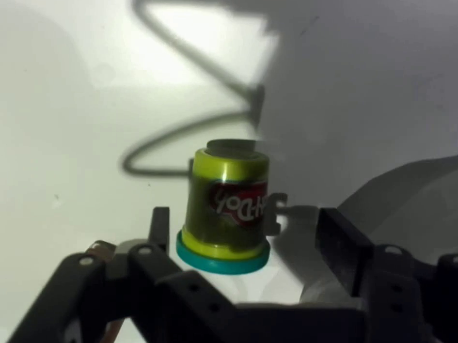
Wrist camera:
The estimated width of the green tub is 38 mm.
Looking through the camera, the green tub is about 167 mm away.
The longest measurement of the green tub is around 74 mm.
